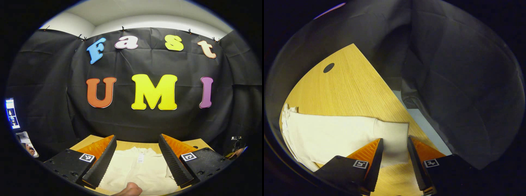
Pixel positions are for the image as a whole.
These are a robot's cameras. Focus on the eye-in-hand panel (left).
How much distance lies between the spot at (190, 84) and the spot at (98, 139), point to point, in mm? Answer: Close to 959 millimeters.
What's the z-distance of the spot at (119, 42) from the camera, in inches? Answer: About 26.7 inches from the camera.
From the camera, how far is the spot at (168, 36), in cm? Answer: The camera is 56.8 centimeters from the spot at (168, 36).
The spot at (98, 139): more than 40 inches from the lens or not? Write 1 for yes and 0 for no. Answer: 0
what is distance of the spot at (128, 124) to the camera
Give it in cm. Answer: The depth is 67.2 centimeters.
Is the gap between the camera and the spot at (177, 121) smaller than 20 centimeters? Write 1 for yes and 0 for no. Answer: 0
